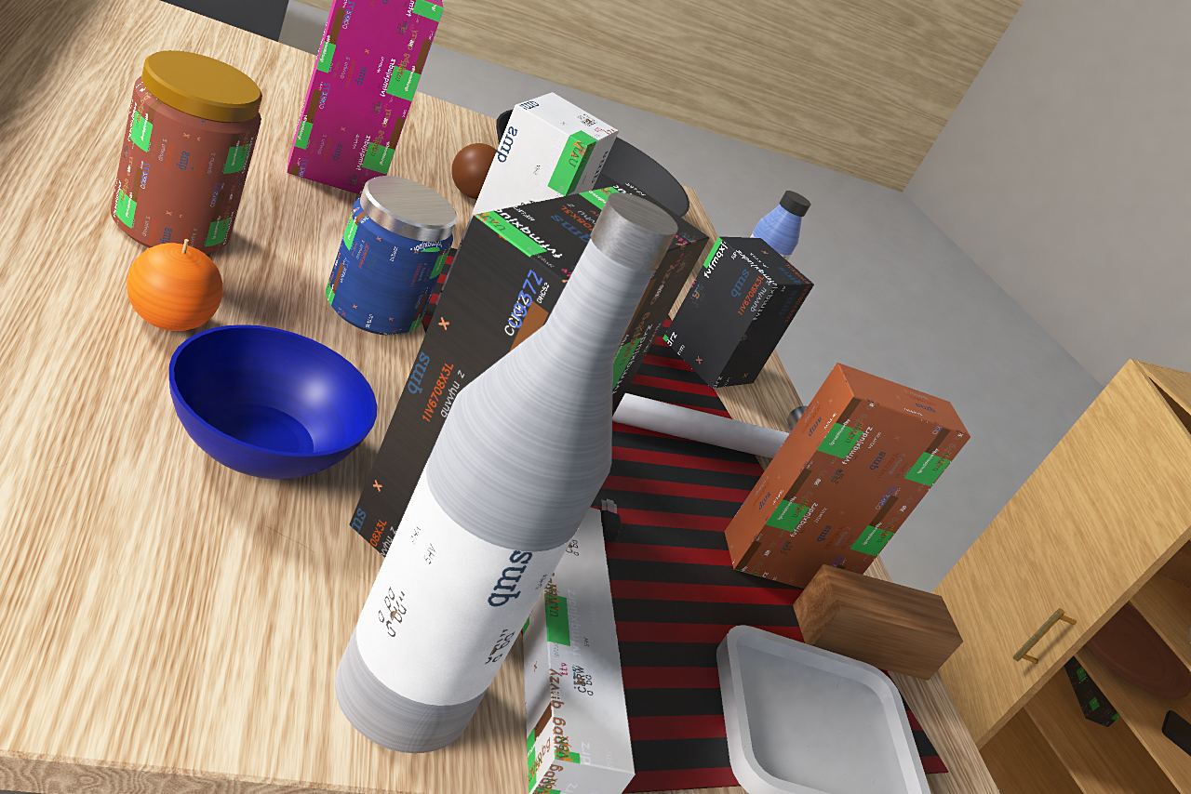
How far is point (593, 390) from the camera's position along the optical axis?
0.432m

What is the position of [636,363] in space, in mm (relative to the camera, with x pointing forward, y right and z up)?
(676, 27, 21)

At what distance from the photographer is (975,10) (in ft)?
13.847

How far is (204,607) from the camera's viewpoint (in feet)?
1.799

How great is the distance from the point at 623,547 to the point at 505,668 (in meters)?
0.158

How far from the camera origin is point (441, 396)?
56.8 centimetres

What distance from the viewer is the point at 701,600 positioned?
721 millimetres

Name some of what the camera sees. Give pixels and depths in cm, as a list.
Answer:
- jar [186,151]: 73.3 cm
- box [576,677]: 56.6 cm

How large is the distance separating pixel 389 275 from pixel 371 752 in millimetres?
375

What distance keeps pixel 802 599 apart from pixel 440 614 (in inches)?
13.93

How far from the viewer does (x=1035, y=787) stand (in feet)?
5.937

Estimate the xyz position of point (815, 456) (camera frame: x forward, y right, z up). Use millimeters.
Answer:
(706, 149, -41)

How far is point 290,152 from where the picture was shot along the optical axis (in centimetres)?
97.5

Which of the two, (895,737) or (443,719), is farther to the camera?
(895,737)

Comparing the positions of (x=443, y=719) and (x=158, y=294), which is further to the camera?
(x=158, y=294)

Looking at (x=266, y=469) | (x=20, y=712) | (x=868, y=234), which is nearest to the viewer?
(x=20, y=712)

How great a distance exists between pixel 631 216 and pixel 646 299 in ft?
0.702

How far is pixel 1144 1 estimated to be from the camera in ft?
12.420
